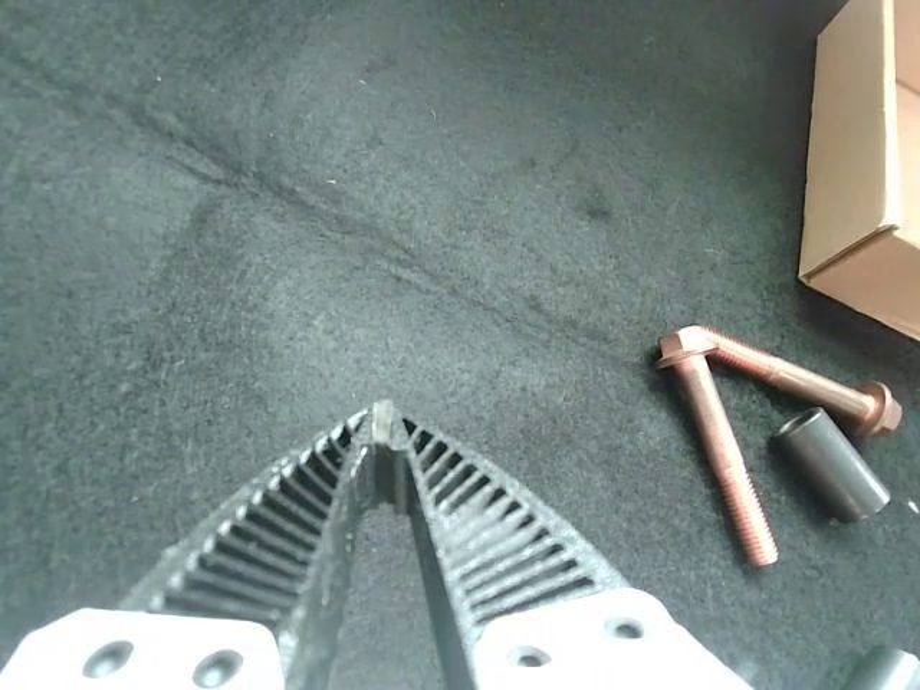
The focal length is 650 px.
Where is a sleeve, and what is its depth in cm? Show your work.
Pixel: (833, 463)
Opposite edges: (810, 485), (854, 449)
Apparent size = √((854 − 810)² + (485 − 449)²) = 57 px
Physical size ≈ 1.7 cm
Depth = focal length × physical size ÷ apparent size = 650 × 1.7 ÷ 57 = 19.4 cm
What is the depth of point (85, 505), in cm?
14.7
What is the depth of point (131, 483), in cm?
15.1
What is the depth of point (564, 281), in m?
0.212
